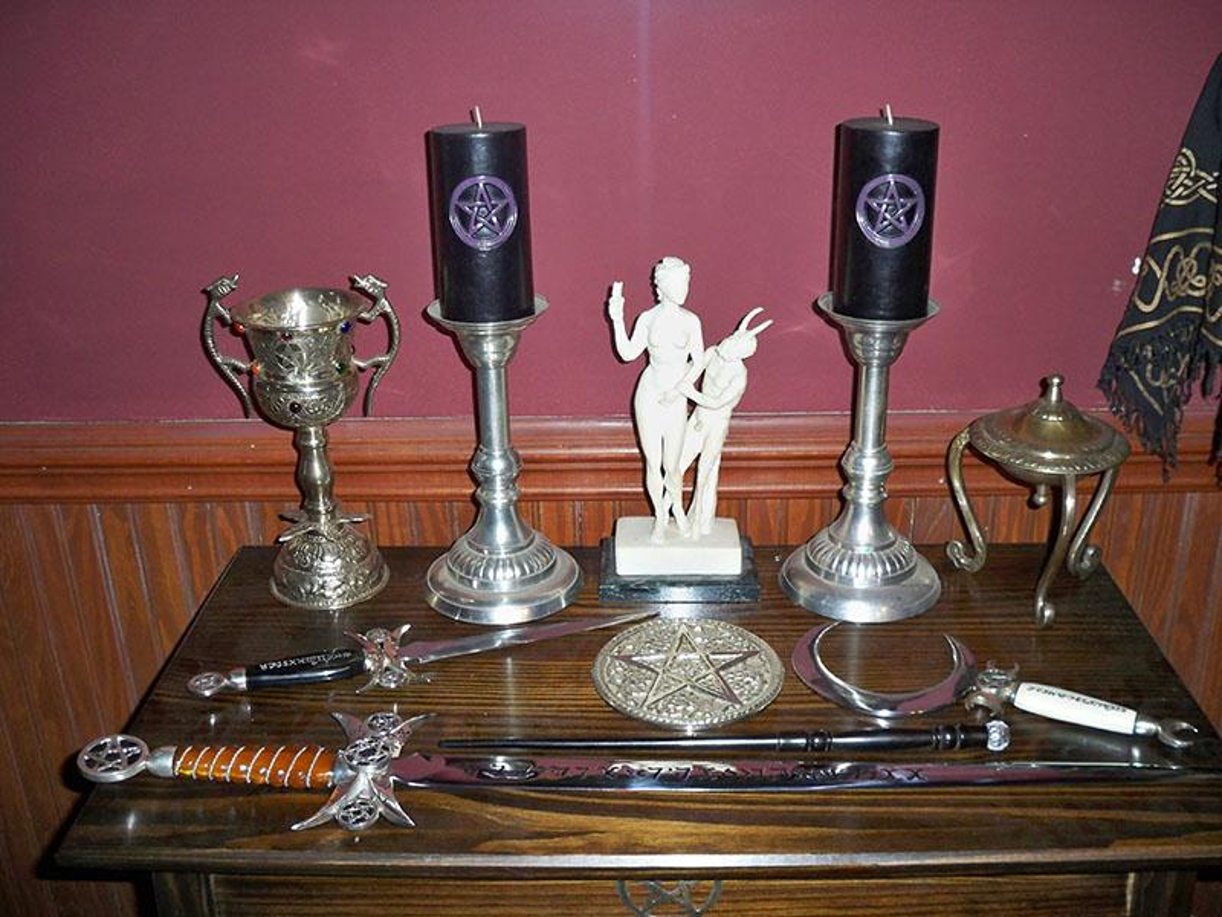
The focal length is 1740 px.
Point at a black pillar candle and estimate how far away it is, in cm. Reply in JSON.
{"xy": [480, 222], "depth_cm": 125.0}
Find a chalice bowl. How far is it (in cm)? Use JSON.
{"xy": [307, 405], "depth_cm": 131.1}
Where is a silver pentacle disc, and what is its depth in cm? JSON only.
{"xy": [688, 673], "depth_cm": 126.2}
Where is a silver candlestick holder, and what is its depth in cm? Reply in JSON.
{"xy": [863, 529], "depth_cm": 134.8}
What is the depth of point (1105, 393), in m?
1.466
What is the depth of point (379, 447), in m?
1.488
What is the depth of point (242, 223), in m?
1.415
